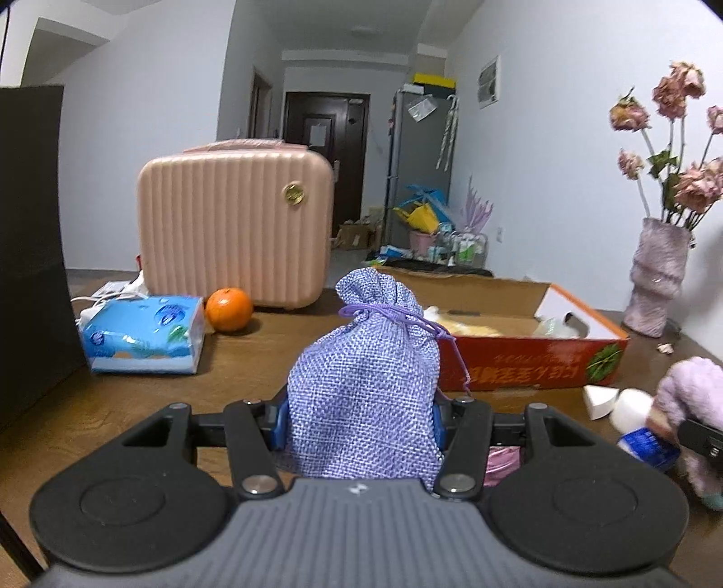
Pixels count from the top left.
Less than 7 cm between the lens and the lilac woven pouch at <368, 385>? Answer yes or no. No.
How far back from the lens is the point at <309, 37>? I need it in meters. 3.201 m.
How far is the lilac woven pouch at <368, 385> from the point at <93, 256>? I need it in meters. 3.597 m.
